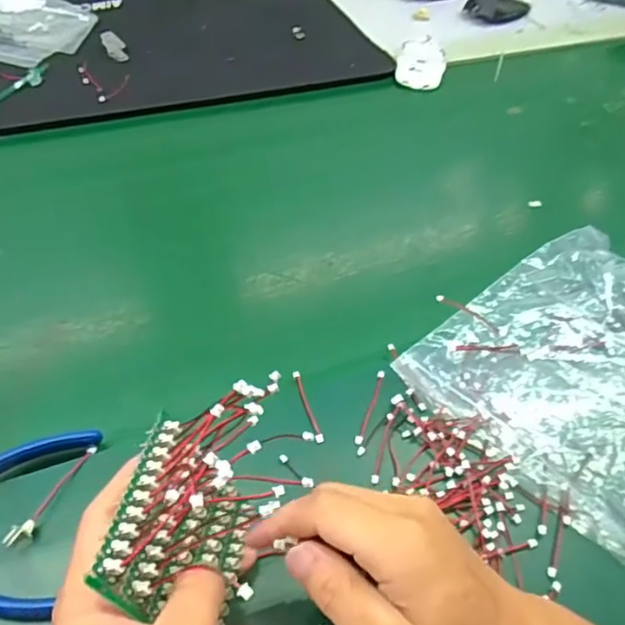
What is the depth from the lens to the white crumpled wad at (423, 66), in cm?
71.1
